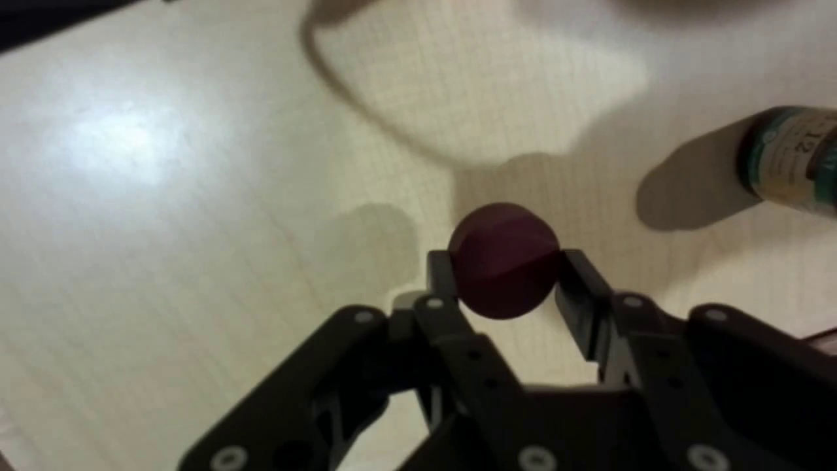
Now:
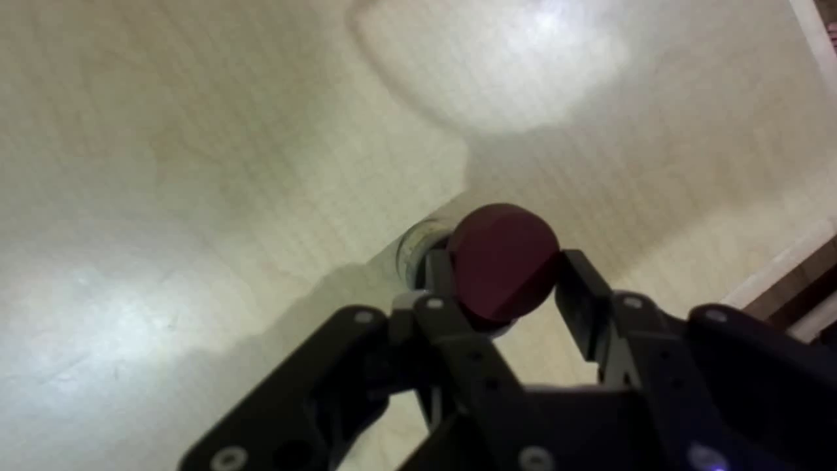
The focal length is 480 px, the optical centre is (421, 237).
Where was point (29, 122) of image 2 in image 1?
out of view
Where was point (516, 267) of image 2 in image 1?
moved
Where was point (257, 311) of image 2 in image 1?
[669, 57]
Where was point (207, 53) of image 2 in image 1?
out of view
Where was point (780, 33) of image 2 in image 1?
out of view
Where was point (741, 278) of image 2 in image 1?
out of view
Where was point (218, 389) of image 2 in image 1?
[591, 130]
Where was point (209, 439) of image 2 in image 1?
on the gripper
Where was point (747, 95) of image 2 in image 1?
out of view
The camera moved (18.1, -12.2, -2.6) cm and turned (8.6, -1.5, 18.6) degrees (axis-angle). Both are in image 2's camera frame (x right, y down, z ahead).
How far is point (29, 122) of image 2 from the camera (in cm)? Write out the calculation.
Match in image 1: out of view, so can't triangulate
Estimated depth: about 22.6 cm
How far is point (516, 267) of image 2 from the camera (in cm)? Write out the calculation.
Match in image 1: it moved, so can't triangulate
Estimated depth: about 16.7 cm
